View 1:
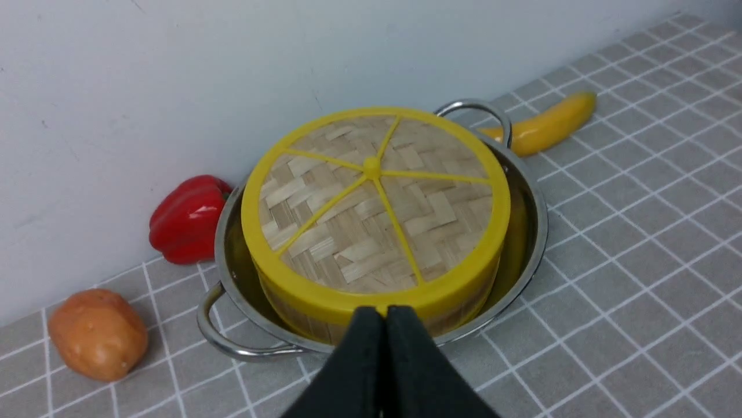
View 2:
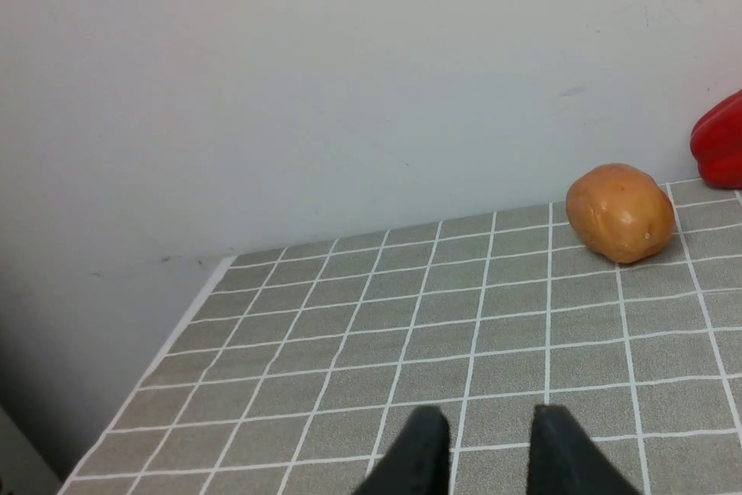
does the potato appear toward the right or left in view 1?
left

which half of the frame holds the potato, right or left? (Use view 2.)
right

